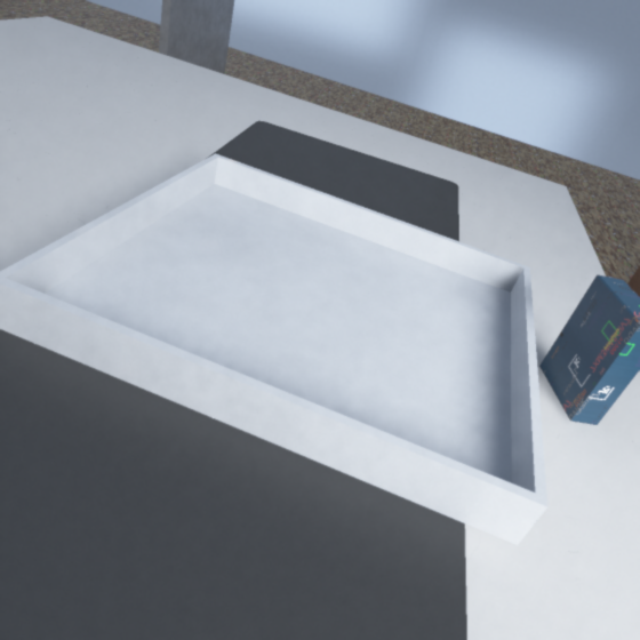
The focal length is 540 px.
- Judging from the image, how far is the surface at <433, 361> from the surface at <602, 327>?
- 3 inches
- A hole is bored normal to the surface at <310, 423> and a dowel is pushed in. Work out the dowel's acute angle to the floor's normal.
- 90°
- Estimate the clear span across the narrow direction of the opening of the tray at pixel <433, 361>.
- 8 inches
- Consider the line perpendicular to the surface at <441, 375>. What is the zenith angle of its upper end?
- 0°
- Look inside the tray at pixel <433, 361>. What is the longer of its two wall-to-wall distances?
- 9 inches
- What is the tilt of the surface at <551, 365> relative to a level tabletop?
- 90°
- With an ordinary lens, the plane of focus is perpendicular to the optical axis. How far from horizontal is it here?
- 56°
